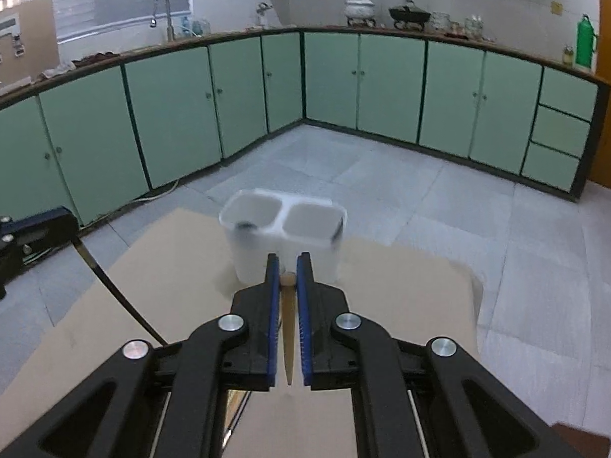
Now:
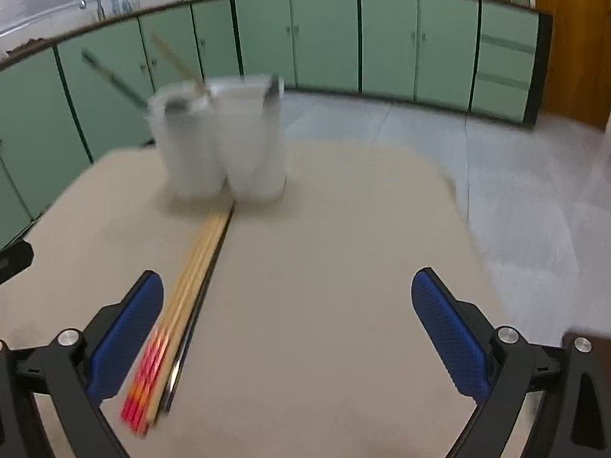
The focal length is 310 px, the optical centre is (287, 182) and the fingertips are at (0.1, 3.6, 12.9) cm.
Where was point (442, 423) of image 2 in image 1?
out of view
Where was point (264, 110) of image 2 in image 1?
[331, 245]
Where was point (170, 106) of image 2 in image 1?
[242, 225]
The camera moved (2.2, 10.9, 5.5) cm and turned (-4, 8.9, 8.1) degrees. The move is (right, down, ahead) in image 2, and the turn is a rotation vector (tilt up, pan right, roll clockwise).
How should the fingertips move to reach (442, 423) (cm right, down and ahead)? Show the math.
In image 1: out of view, so can't triangulate
Depth by eye ≈ 13.9 cm
Right of the camera ≈ 10.4 cm
Down from the camera ≈ 16.2 cm
Offset = (right, down, depth) - fingertips = (10.4, 16.2, 13.9) - (0.1, 3.6, 12.9) = (10.3, 12.6, 1.0) cm
Between the fingers? no
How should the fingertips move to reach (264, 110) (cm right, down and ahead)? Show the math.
In image 1: (331, 245)
Lens distortion: small
Corrected for the turn = (331, 245) rotated by (4, -8.9, -8.1) degrees = (289, 219)
Disparity in y = 219 - 110 = 109 px
Pixels from centre = 219 - 182 = 37 px
Depth = (focal length × move down - pixels from centre × move ahead) / disparity = (310 × 10.9 - 37 × 5.5) / 109 = (3379 - 203.5) / 109 = 3175.5 / 109 = 29.1 cm
Right of the camera = (x - centre x) × depth / focal length = (264 - 287) × 29.1 / 310 = -2.2 cm
Down from the camera = (y - centre y) × depth / focal length = (110 - 182) × 29.1 / 310 = -6.8 cm
Offset = (right, down, depth) - fingertips = (-2.2, -6.8, 29.1) - (0.1, 3.6, 12.9) = (-2.3, -10.4, 16.2) cm
Between the fingers? no
